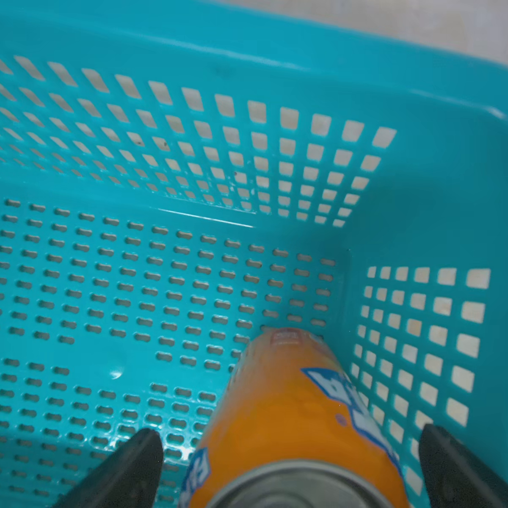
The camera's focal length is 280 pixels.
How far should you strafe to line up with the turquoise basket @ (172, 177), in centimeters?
Left 6.7 centimeters
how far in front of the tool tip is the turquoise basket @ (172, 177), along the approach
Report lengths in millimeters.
96 millimeters
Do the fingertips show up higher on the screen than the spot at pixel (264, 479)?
Yes
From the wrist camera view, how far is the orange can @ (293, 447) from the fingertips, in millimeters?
27 millimeters
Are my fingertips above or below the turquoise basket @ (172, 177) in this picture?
Below
